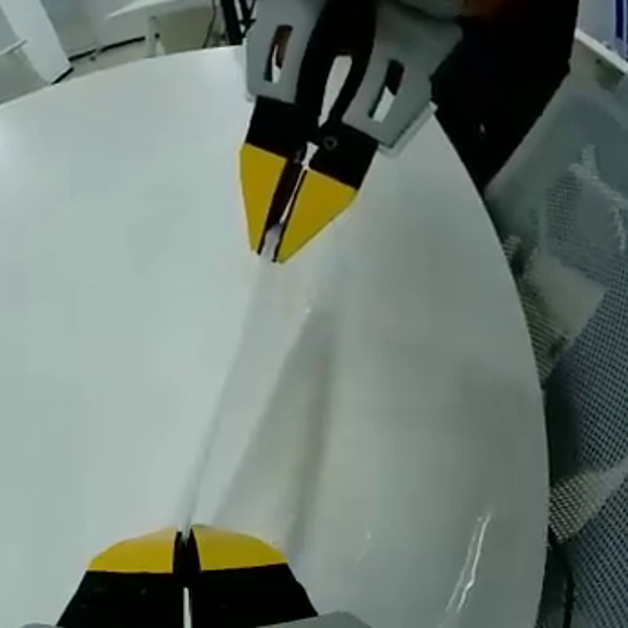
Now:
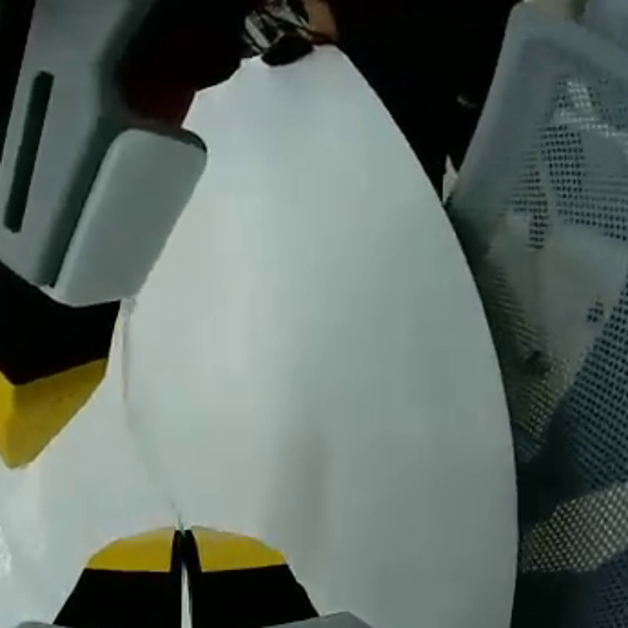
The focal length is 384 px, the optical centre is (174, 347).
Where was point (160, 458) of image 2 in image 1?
[255, 335]
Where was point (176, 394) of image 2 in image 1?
[267, 283]
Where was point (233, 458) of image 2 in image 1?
[328, 338]
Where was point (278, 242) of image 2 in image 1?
hidden
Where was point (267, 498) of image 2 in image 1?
[362, 373]
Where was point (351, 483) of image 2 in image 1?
[427, 367]
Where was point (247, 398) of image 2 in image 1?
[336, 293]
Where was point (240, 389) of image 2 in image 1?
[329, 285]
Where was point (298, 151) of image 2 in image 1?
hidden
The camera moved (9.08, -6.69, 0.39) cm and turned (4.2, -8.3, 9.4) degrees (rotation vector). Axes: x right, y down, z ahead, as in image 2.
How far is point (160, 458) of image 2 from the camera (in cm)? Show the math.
Same point in image 1: (255, 335)
Lens distortion: small
Without the rotation = (255, 335) rotated by (-4.2, 8.3, -9.4) degrees = (314, 345)
Shift in x = 314 - 160 = 154 px
Pixels from centre = 314 - 174 = 140 px
Depth = (focal length * move right - pixels from centre * move ahead) / shift = (384 * 9.08 - 140 * 0.39) / 154 = (3486.72 - 54.6) / 154 = 3432.12 / 154 = 22.3 cm
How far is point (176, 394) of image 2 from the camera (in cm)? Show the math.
Same point in image 1: (267, 283)
Lens distortion: small
Without the rotation = (267, 283) rotated by (-4.2, 8.3, -9.4) degrees = (317, 290)
Shift in x = 317 - 176 = 141 px
Pixels from centre = 317 - 174 = 143 px
Depth = (focal length * move right - pixels from centre * move ahead) / shift = (384 * 9.08 - 143 * 0.39) / 141 = (3486.72 - 55.77) / 141 = 3430.95 / 141 = 24.3 cm
